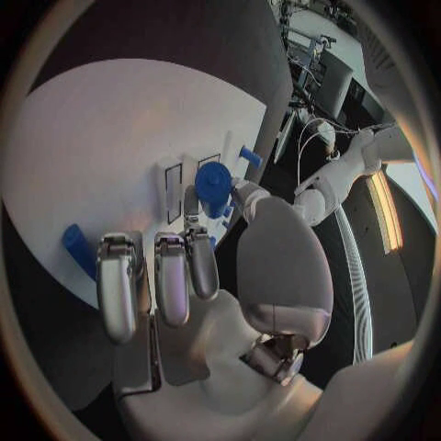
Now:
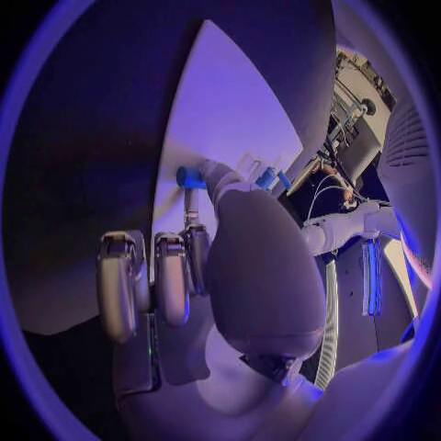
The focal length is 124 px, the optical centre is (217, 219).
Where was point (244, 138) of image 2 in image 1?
[127, 155]
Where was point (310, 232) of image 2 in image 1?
[305, 201]
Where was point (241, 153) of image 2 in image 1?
[141, 175]
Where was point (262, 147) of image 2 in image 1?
[179, 140]
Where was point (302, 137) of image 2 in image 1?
[257, 92]
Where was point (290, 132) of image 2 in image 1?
[227, 92]
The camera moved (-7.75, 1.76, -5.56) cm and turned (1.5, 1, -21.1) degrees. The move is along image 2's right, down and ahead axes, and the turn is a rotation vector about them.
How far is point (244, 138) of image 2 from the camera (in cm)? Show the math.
In image 1: (127, 155)
Lens distortion: too large to triangulate
Estimated depth ≈ 12.5 cm
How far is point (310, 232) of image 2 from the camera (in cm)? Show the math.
In image 1: (305, 201)
Lens distortion: too large to triangulate
Estimated depth ≈ 34.3 cm
